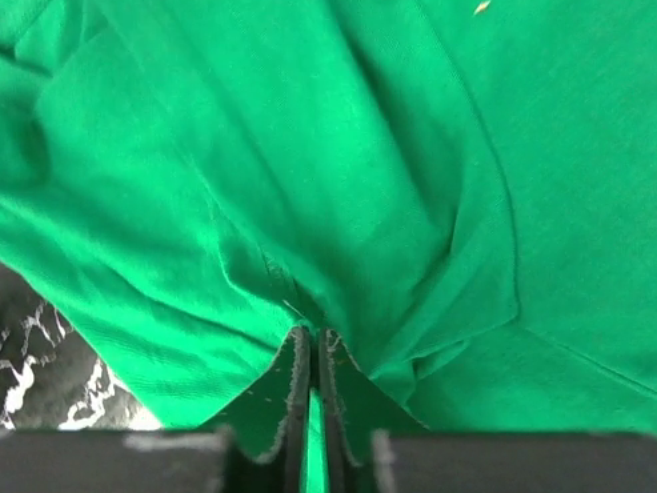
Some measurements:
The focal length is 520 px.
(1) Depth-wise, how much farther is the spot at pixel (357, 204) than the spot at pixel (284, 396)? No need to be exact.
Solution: 0.07 m
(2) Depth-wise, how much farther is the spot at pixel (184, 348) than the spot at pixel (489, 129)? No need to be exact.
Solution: 0.04 m
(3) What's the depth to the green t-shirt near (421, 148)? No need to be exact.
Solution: 0.16 m
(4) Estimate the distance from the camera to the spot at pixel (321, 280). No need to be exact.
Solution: 0.17 m
